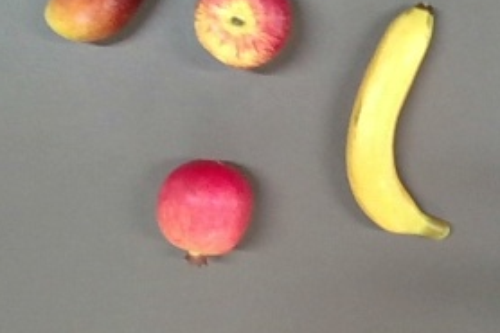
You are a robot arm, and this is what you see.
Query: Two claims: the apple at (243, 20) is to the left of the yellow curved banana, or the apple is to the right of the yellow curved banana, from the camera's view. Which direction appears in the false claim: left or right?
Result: right
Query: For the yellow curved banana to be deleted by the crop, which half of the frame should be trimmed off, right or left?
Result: right
